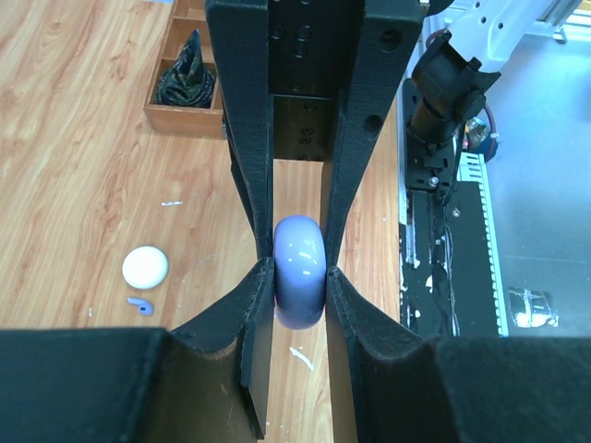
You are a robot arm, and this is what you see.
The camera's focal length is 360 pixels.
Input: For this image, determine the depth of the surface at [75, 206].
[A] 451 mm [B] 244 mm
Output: A
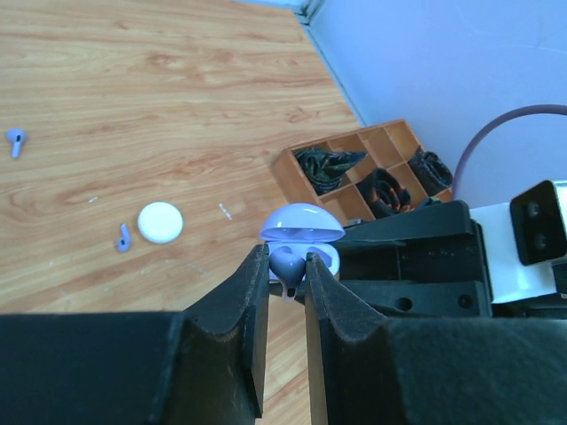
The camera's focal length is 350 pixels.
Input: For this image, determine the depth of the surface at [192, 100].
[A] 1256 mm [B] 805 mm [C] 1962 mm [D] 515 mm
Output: D
